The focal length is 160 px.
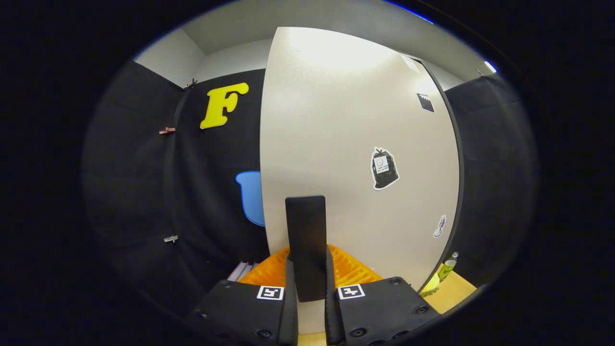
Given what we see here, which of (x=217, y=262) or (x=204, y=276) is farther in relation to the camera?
(x=217, y=262)

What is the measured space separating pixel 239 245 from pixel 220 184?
391 mm

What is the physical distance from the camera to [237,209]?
0.722 metres

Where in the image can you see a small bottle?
(448,266)

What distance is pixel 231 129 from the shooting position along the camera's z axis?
2.257 feet

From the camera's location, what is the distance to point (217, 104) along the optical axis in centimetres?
65.7

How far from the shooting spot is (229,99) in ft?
2.174

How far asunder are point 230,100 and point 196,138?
0.999 feet

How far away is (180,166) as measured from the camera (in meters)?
0.645

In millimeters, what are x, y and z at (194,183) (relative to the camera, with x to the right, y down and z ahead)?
(-627, 28, 674)

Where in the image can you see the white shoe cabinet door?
(355, 143)

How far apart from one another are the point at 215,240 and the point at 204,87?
3.494 ft

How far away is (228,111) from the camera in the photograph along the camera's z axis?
2.204 ft

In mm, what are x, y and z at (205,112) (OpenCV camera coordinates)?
(-590, -426, 657)

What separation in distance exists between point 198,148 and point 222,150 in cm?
15.9

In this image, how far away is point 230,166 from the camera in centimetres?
70.5

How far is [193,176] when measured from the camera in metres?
0.670
